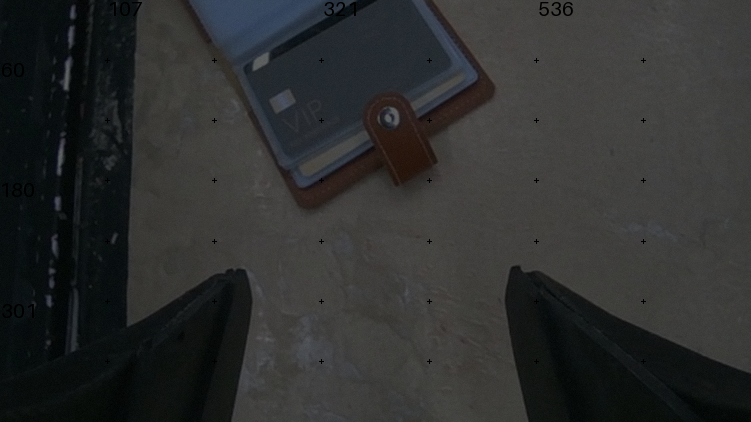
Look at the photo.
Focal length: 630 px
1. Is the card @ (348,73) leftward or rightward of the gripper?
left
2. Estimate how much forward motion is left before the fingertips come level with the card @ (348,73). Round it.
14 cm
